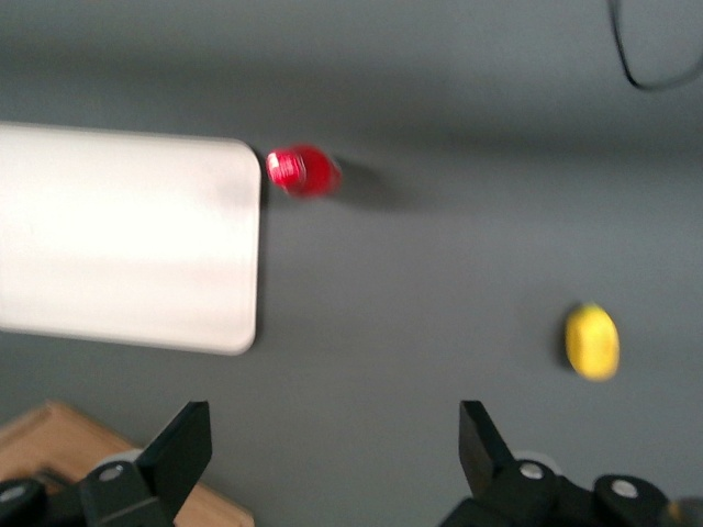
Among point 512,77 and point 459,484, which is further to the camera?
point 459,484

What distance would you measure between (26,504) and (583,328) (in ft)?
1.75

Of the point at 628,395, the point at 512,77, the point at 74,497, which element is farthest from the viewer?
the point at 628,395

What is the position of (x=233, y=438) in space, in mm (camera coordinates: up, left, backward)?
(-240, 169, -578)

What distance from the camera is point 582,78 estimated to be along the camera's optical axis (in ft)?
1.57

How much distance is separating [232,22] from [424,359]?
46.8 centimetres

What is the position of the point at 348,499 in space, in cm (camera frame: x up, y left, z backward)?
(-32.8, 1.1, -58.7)

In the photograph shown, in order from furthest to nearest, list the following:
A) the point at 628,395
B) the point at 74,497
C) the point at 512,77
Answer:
1. the point at 628,395
2. the point at 512,77
3. the point at 74,497

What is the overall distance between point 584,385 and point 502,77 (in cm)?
39.8

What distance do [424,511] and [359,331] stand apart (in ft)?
0.91

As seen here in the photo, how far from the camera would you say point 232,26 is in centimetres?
48.5

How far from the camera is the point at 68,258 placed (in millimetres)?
543

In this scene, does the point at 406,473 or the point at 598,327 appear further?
the point at 406,473

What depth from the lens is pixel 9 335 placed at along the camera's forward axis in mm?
566

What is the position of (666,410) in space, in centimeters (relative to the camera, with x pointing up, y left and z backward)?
(-19.0, -40.2, -54.5)

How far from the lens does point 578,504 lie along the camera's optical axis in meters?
0.09

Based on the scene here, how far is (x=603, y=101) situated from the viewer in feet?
1.58

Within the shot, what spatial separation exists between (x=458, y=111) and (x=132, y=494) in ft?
1.61

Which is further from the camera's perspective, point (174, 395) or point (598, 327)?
point (174, 395)

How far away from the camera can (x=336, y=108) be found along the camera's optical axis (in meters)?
0.50

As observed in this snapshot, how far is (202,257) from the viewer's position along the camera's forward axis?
0.53m

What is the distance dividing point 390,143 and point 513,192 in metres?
0.16

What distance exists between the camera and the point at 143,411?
577mm
